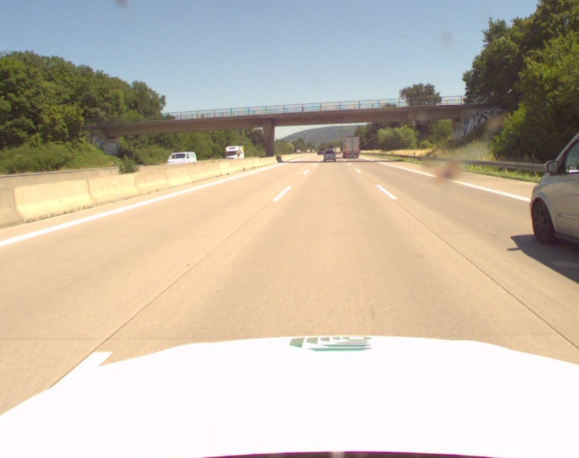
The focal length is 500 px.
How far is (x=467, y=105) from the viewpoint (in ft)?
187

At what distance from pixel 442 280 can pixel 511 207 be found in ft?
25.8

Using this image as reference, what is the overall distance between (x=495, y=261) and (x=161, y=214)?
8637 mm

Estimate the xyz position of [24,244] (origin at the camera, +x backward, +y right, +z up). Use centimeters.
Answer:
(-912, -449, -20)

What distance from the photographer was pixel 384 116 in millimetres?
61996

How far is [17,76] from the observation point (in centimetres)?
6524

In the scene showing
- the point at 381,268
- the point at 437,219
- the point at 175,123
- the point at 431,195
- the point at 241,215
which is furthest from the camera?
the point at 175,123

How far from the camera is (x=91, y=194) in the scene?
607 inches

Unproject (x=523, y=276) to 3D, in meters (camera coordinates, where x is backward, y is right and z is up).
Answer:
(-5.93, 2.75, -0.54)

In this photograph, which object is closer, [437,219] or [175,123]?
[437,219]

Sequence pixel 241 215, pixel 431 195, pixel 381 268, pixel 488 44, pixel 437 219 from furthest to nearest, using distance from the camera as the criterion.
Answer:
pixel 488 44, pixel 431 195, pixel 241 215, pixel 437 219, pixel 381 268

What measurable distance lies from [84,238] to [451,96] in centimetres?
5537

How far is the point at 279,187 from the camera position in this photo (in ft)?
68.9

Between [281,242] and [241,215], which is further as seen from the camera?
[241,215]

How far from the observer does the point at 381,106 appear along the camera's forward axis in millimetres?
60098

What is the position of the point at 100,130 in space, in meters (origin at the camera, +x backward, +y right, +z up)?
(-72.93, -26.83, 14.25)

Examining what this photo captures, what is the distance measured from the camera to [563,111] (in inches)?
1083

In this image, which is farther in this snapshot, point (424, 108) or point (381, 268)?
point (424, 108)

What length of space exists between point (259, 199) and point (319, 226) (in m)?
6.20

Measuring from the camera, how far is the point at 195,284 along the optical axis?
606cm

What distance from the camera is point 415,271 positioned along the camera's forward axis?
244 inches

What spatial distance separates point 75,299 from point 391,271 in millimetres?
3586

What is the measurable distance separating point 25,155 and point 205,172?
151 ft
